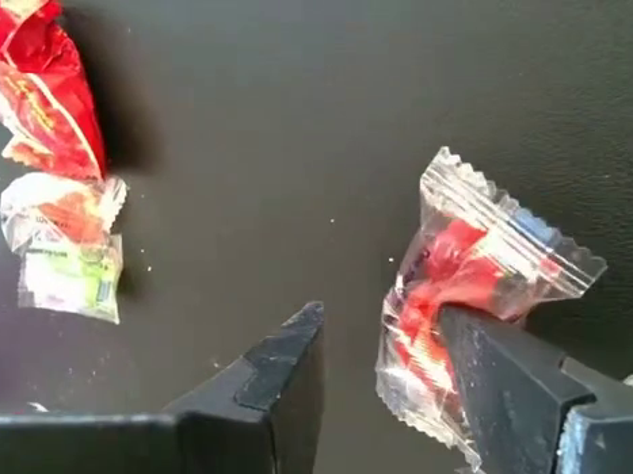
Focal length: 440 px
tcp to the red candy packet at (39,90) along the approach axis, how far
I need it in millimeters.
56 mm from the fingertips.
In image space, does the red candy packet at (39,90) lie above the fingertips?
Yes.
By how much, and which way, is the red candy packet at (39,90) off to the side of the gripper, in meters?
Should be 0.115 m to the left.
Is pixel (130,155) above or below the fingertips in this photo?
In the photo, pixel (130,155) is above the fingertips.
